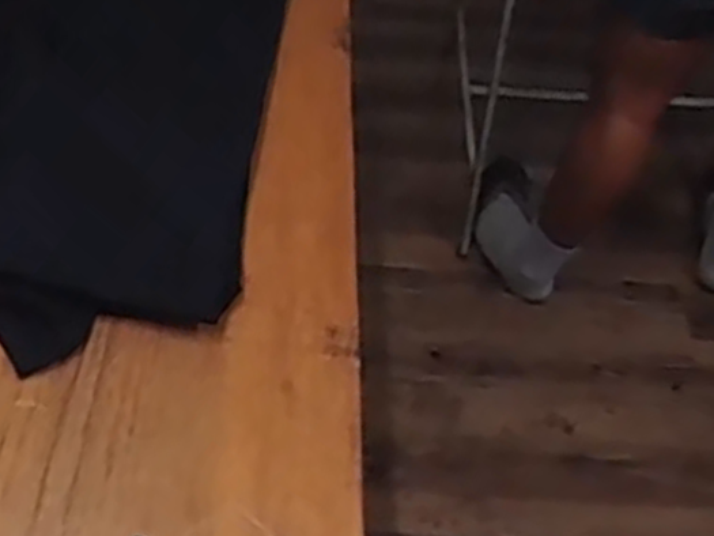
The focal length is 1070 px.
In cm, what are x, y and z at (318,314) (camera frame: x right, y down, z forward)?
(-3.7, 4.5, 102.2)

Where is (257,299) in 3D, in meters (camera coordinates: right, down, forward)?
(-0.095, 0.031, 1.017)

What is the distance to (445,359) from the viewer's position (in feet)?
6.52

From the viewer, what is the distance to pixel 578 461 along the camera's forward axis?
1.89 metres

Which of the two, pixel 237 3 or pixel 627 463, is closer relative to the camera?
pixel 237 3

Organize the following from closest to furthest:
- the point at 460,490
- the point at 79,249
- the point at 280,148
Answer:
the point at 79,249, the point at 280,148, the point at 460,490

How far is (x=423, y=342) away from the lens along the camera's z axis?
203.1 centimetres

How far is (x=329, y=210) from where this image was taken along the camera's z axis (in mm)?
1104

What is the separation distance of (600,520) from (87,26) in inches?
45.81

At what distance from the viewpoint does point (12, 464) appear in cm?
87.7

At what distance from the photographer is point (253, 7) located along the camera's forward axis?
4.480ft

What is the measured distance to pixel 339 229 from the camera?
1.09 meters

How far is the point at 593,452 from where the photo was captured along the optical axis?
1.90m

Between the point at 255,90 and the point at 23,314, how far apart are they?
1.746 feet

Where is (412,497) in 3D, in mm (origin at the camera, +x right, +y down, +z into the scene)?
(94, 386, 1788)

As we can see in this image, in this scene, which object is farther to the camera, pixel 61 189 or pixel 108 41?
pixel 108 41

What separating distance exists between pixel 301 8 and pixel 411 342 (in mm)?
901

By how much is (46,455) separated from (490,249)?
4.700 feet

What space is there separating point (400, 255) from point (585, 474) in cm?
58.6

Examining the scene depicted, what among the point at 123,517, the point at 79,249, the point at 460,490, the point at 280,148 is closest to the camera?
the point at 123,517

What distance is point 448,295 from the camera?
209.8cm

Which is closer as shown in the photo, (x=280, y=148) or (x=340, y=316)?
(x=340, y=316)

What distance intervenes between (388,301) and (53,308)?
3.897 ft
